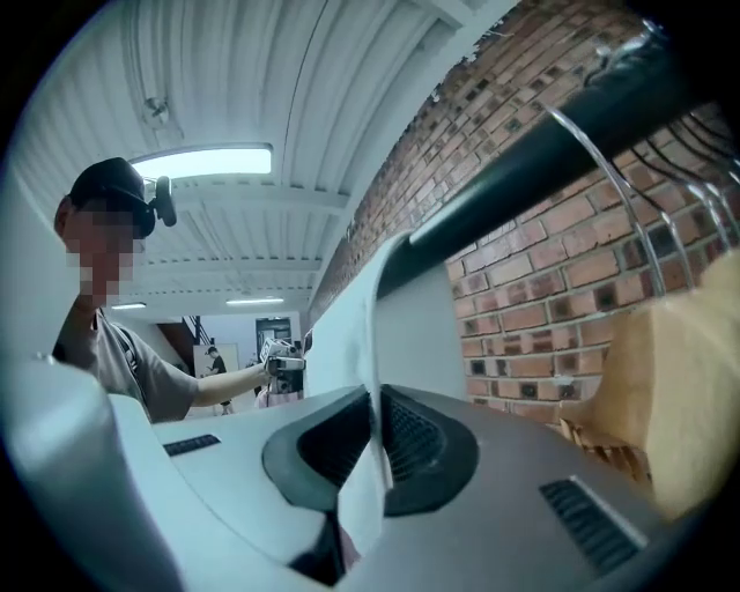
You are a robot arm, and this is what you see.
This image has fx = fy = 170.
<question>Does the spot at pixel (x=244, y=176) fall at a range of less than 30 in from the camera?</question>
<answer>No</answer>
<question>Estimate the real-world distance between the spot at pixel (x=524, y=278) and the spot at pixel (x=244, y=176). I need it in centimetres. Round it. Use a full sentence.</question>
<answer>The real-world distance between the spot at pixel (x=524, y=278) and the spot at pixel (x=244, y=176) is approximately 195 cm.</answer>
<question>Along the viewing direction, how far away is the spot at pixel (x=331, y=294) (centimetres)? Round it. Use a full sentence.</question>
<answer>Relative to the camera, the spot at pixel (x=331, y=294) sits at a depth of 204 cm.</answer>
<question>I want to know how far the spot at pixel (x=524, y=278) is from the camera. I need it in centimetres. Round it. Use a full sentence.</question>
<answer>The estimated depth of the spot at pixel (x=524, y=278) from the camera is 34 cm.</answer>
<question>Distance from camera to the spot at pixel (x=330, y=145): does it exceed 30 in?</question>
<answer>Yes</answer>
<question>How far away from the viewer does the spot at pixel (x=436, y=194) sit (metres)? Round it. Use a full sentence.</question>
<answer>The z-distance from the camera to the spot at pixel (x=436, y=194) is 0.57 m.</answer>
